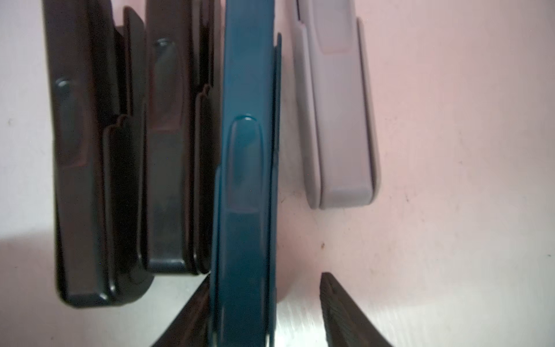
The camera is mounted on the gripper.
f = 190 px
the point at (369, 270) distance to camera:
0.10 metres
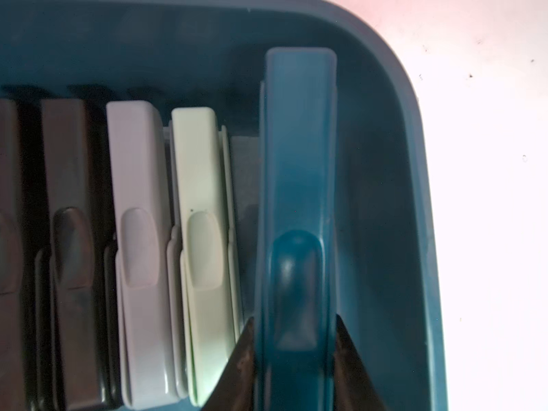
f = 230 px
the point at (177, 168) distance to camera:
0.11 metres
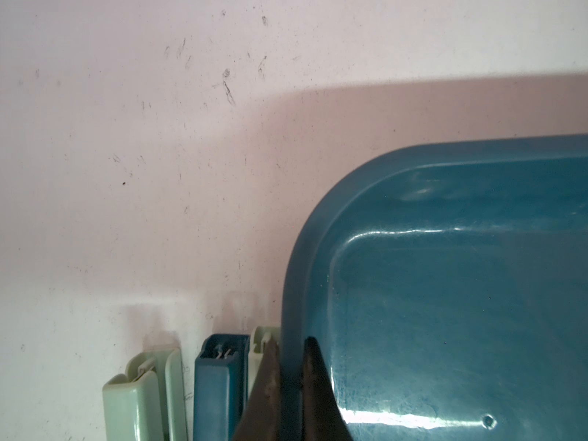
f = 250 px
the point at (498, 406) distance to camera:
0.14 metres
